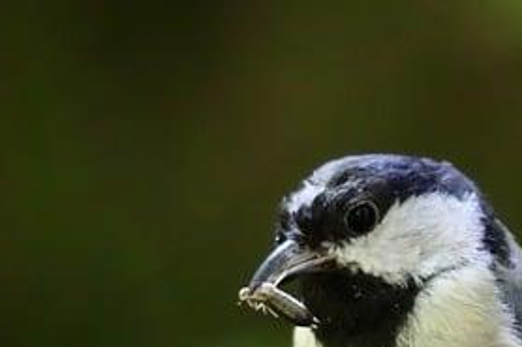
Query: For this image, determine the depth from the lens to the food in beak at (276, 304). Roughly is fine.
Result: Looks like 0.32 meters.
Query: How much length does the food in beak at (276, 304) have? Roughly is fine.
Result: It's 0.01 meters long.
